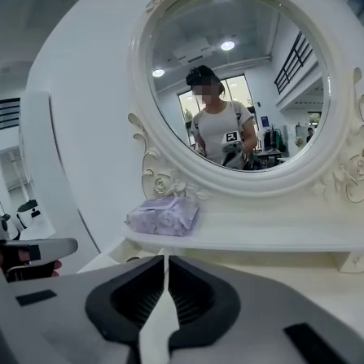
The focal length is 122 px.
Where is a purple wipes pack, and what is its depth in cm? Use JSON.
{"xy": [163, 216], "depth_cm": 25.2}
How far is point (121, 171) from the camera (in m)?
0.473
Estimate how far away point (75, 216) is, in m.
0.858
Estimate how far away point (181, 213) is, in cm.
24.9
